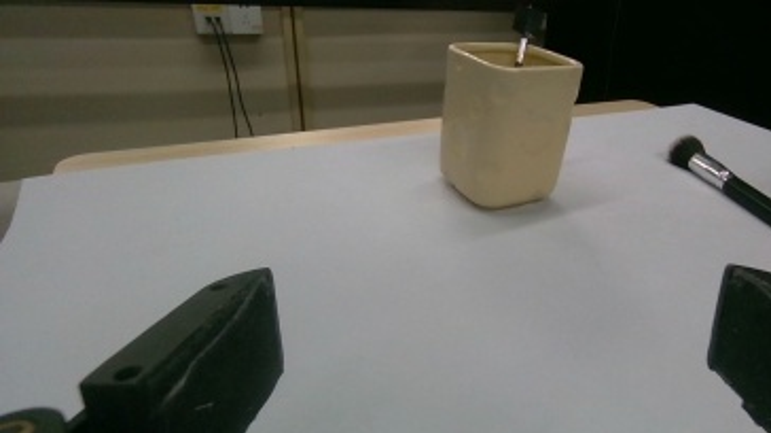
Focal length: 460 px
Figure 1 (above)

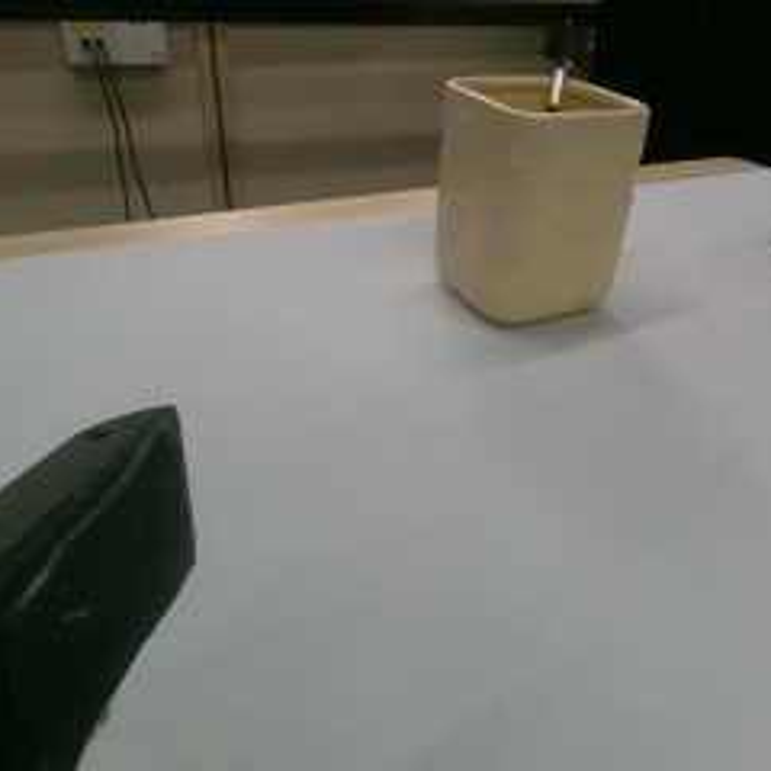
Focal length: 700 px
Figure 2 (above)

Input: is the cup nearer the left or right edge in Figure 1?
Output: right
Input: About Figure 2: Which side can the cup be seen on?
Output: right
